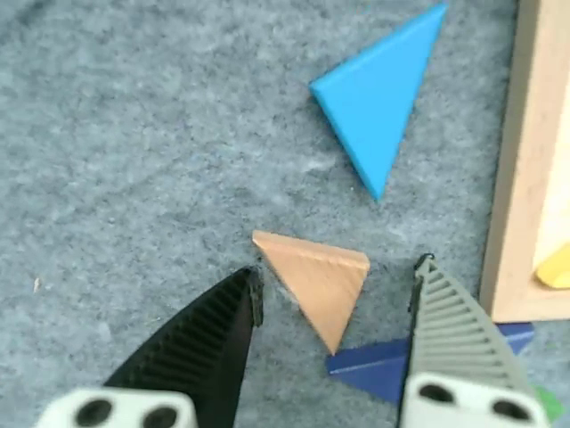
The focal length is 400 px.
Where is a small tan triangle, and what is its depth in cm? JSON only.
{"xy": [316, 279], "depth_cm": 11.6}
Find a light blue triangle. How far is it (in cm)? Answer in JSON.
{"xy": [378, 99], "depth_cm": 9.5}
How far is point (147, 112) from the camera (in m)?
0.105
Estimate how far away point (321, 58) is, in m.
0.099
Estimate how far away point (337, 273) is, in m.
0.115
